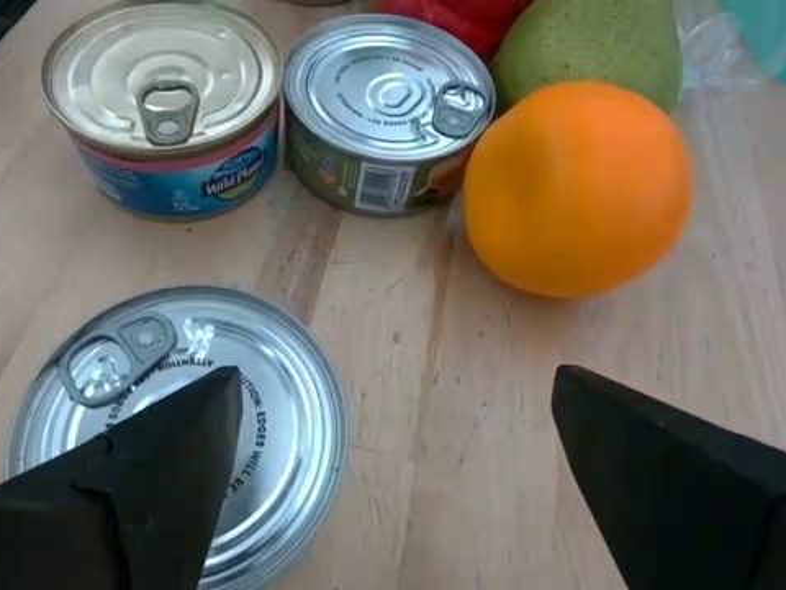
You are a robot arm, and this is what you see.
Query: How much reach is still needed along the approach axis to get level with the orange seen at (577, 187)? (Unit: m) Tell me briefly.
Result: Close to 0.068 m.
Query: To line the hand up with the orange seen at (577, 187), how far left or right, and how far up or down? (Unit: m) Answer in a sentence.
Result: Move 0.060 m to the right and 0.031 m up to align with the orange seen at (577, 187).
